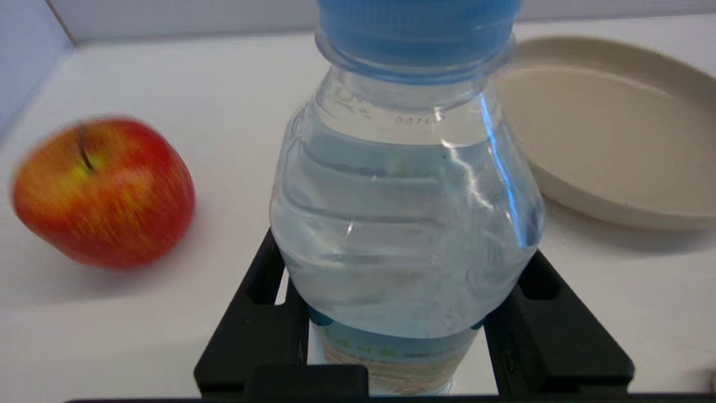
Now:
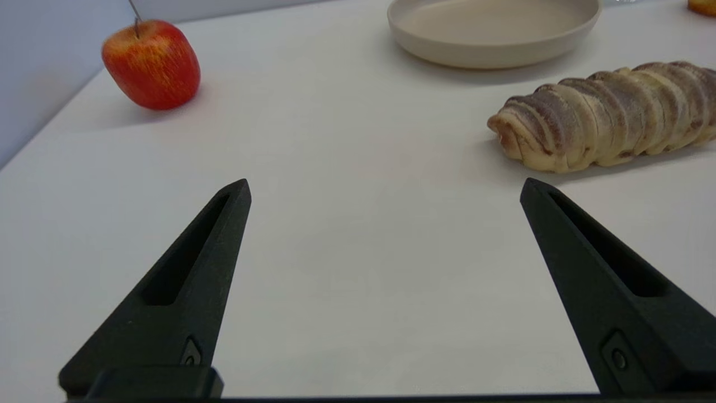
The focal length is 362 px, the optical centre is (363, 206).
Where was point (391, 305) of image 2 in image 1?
out of view
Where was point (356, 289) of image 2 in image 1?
out of view
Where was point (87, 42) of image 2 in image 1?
out of view
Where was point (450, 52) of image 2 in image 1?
[588, 205]
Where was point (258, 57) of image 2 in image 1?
[272, 143]
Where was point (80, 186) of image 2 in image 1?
out of view
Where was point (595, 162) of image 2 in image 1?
out of view
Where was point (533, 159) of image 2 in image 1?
out of view
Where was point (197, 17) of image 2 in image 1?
[157, 37]
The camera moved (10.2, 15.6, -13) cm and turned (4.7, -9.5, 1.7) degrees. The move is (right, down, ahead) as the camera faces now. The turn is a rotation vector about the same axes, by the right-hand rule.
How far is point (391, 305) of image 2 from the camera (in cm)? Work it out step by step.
In image 1: out of view, so can't triangulate
Estimated depth ≈ 18.8 cm
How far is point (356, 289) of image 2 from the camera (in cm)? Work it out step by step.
In image 1: out of view, so can't triangulate
Estimated depth ≈ 19.7 cm
